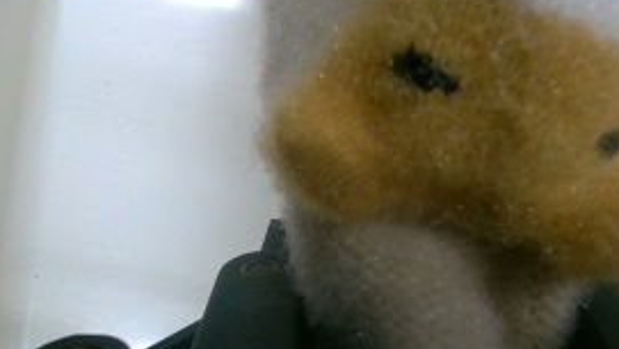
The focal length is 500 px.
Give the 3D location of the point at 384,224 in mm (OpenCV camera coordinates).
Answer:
(10, 7, 66)

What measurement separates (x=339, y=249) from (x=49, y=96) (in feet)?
0.454

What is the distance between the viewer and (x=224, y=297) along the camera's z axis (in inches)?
2.96

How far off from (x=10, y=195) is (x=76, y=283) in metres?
0.034

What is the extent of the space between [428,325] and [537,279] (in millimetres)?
16

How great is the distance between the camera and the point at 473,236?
6.4 cm

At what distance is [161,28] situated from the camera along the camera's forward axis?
17.6cm

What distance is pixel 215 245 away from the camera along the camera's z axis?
0.578 feet

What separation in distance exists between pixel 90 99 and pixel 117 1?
34mm

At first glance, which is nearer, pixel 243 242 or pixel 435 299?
pixel 435 299

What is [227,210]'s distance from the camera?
0.177 meters

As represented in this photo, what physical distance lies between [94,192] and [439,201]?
138mm

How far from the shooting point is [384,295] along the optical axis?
0.211 feet

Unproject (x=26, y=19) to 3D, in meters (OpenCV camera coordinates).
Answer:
(-0.088, -0.048, 0.169)

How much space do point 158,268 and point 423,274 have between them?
0.129 m

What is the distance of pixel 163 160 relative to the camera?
0.175m

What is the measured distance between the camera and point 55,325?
6.58 inches

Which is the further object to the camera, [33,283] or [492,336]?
[33,283]

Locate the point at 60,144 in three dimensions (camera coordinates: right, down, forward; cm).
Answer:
(-7.9, -0.9, 17.0)

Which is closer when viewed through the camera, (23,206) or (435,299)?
(435,299)

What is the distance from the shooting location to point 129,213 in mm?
172
